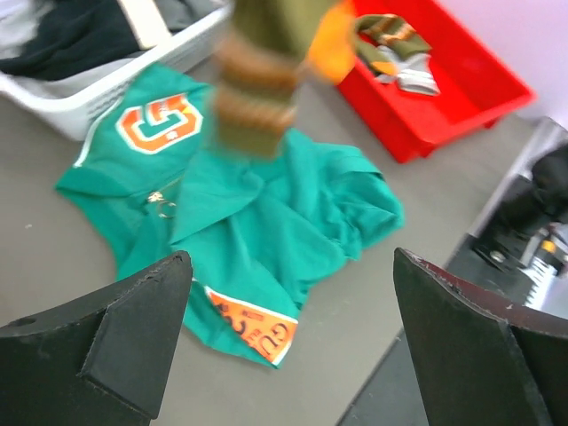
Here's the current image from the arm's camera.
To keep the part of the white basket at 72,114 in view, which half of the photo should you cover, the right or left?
right
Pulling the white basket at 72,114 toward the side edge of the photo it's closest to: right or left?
left
